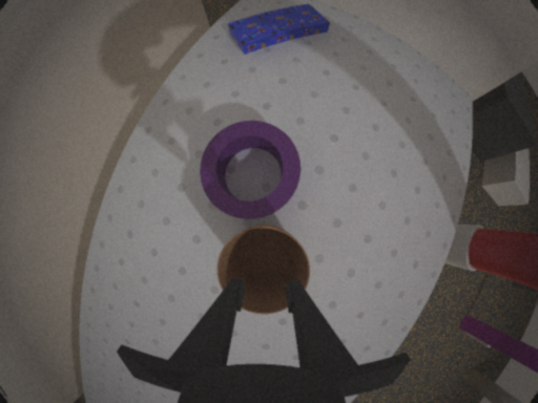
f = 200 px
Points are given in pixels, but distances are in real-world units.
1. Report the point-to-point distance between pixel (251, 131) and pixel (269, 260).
16.4 centimeters
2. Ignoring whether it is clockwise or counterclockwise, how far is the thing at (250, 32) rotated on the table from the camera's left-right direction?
26 deg
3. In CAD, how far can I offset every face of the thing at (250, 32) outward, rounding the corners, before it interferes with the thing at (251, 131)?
15.7 centimeters
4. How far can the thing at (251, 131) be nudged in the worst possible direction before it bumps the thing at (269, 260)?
0.7 centimeters
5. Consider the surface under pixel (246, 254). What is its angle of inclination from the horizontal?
1 deg
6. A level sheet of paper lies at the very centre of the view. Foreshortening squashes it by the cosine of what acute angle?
3 deg
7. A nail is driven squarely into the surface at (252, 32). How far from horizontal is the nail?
90 deg
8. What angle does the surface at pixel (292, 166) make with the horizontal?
0 deg
